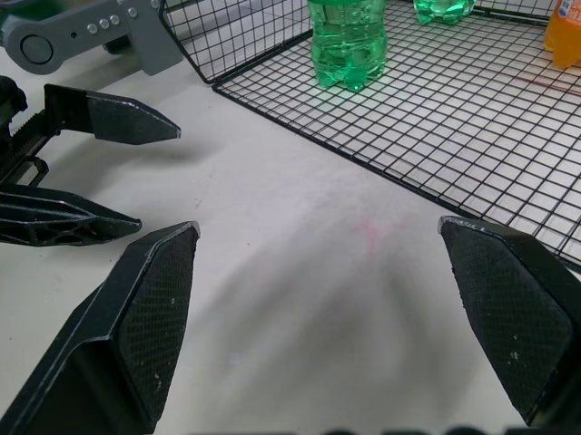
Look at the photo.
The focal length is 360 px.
the spot at 291,92 depth: 30 cm.
range the spot at 343,27 to the spot at 391,379: 23 cm.
camera depth of the spot at 391,379: 14 cm.
the spot at 554,202 camera depth: 19 cm.
sensor-to-spot at 216,337 distance: 16 cm.
the spot at 343,27 depth from viewpoint: 26 cm.
the spot at 539,418-to-spot at 220,364 depth gap: 8 cm.
